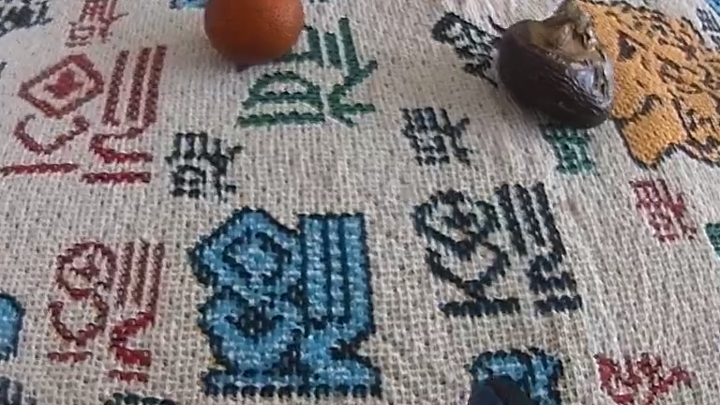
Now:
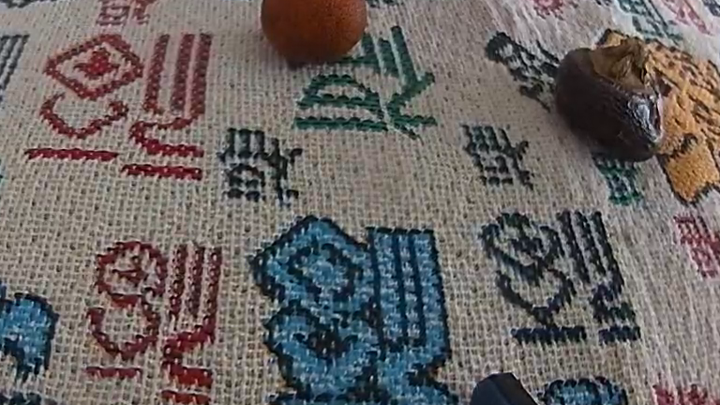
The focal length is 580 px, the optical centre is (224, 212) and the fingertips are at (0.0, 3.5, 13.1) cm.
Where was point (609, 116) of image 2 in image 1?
[547, 86]
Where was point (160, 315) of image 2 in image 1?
[109, 305]
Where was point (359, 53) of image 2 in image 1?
[304, 49]
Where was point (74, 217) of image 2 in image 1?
[40, 225]
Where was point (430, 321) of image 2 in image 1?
[355, 298]
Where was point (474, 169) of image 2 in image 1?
[411, 150]
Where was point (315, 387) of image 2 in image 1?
[242, 363]
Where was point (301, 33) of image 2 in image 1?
[239, 37]
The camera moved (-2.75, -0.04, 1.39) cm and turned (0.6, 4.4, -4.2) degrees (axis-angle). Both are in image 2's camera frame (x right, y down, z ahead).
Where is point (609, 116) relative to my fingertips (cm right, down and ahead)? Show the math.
Same point in image 1: (547, 86)
Lens distortion: too large to triangulate
Depth ≈ 14.2 cm
Right of the camera ≈ 11.4 cm
Down from the camera ≈ -2.8 cm
From the fingertips = (right, down, depth) - fingertips = (11.4, -2.8, 14.2) - (0.0, 3.5, 13.1) = (11.4, -6.3, 1.1) cm
Between the fingers? no
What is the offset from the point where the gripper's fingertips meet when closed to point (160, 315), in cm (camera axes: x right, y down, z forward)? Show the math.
Same point in image 1: (109, 305)
Lens distortion: small
Without the rotation = (109, 305) rotated by (-0.6, -4.4, 4.2) degrees = (55, 303)
Disparity in x = 55 - 160 = -105 px
Pixels from centre = 55 - 224 = -169 px
Depth = (focal length · move right - pixels from centre · move ahead) / disparity = (580 · (-2.75) - (-169) · 1.39) / (-105) = (-1595 - (-234.91)) / (-105) = -1360.09 / (-105) = 13.0 cm
Right of the camera = (x - centre x) · depth / focal length = (160 - 224) · 13.0 / 580 = -1.4 cm
Down from the camera = (y - centre y) · depth / focal length = (315 - 212) · 13.0 / 580 = 2.3 cm
From the fingertips = (right, down, depth) - fingertips = (-1.4, 2.3, 13.0) - (0.0, 3.5, 13.1) = (-1.4, -1.2, -0.1) cm
Between the fingers? maybe
